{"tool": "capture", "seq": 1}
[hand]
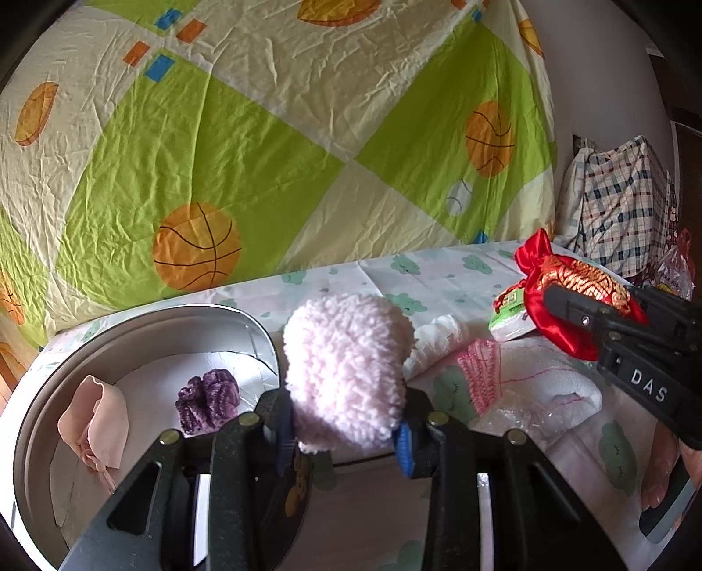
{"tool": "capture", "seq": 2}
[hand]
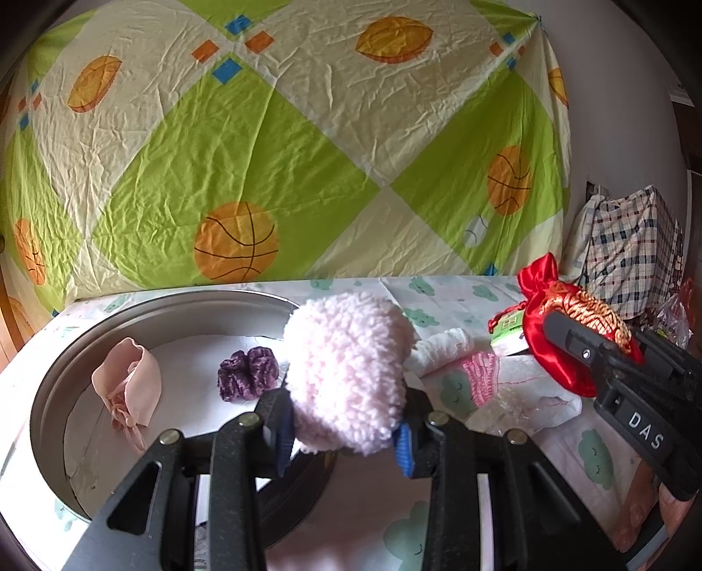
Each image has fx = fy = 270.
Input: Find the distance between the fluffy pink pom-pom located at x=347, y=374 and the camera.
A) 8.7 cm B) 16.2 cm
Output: A)
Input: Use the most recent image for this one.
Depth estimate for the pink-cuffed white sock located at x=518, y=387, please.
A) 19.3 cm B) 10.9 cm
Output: A)
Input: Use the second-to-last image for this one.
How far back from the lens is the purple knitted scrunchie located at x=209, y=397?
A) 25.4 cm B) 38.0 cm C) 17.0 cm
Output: C)
